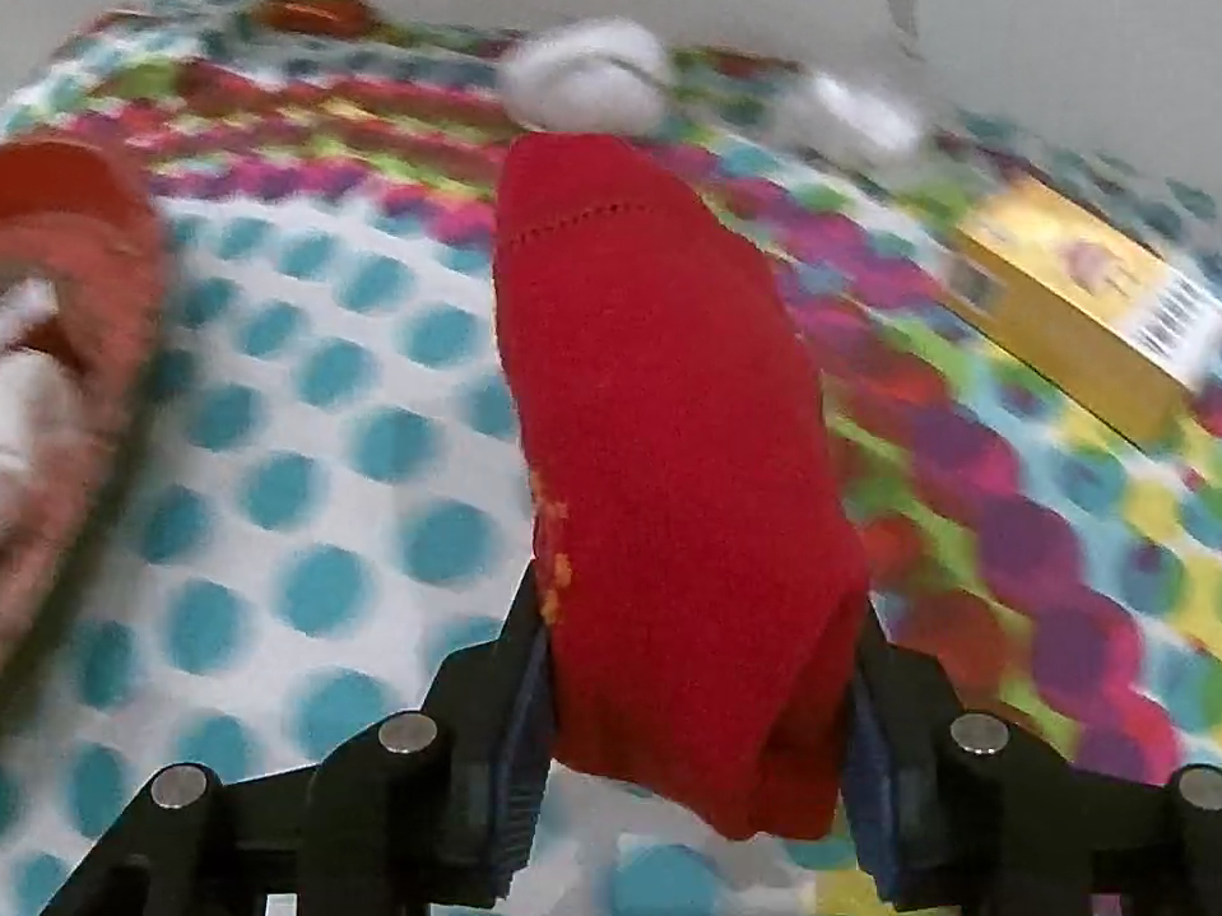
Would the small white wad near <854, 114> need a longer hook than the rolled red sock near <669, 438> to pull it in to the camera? yes
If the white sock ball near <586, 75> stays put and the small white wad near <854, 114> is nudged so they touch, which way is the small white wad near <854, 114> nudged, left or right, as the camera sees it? left
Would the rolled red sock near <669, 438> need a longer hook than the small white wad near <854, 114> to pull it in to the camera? no
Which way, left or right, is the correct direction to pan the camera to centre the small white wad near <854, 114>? right
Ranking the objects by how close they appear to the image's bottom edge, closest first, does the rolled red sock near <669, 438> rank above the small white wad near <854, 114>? yes
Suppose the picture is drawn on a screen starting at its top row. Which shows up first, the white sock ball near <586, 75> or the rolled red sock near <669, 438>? the white sock ball
